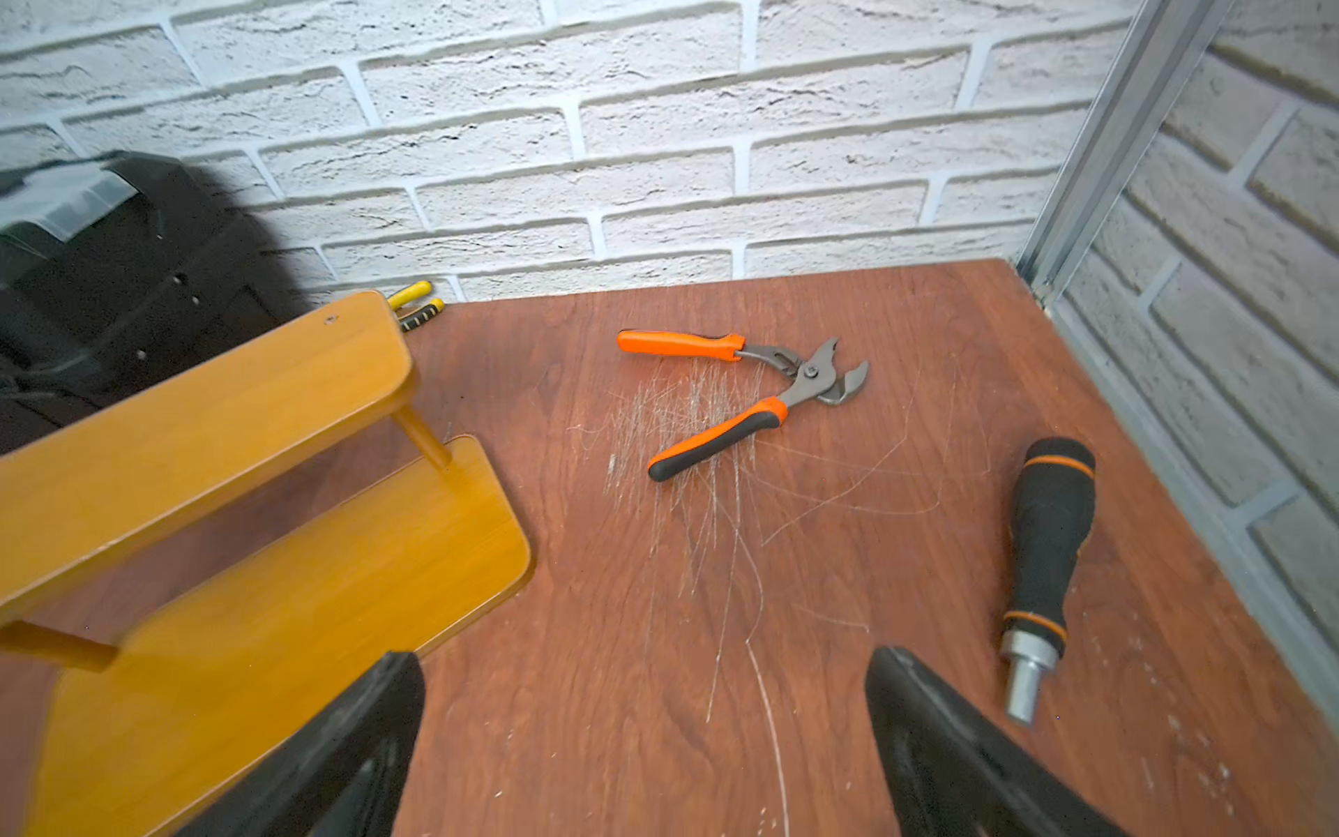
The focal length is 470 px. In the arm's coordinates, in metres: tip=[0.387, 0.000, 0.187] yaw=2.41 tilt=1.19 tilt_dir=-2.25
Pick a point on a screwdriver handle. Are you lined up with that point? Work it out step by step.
Screwdriver handle: pixel (1049, 544)
Spot straight below the gripper: (698, 782)
Error right in the picture ≈ 0.194 m
Error up in the picture ≈ 0.091 m
Picture right, in the arm's axes = (cos(yaw), sin(yaw)) = (cos(2.41), sin(2.41)) = (-0.744, 0.668)
Picture up, in the arm's axes = (-sin(yaw), cos(yaw)) = (-0.668, -0.744)
Move = error right × picture right + error up × picture up = 0.194 × (-0.744, 0.668) + 0.091 × (-0.668, -0.744) = (-0.205, 0.062) m
New position = tip + move = (0.387, 0.000) + (-0.205, 0.062) = (0.182, 0.062) m
Distance to move = √((-0.205)² + 0.062²) = 0.214 m
Lined up (within 0.02 m)? 0.214 ≥ 0.02, so no
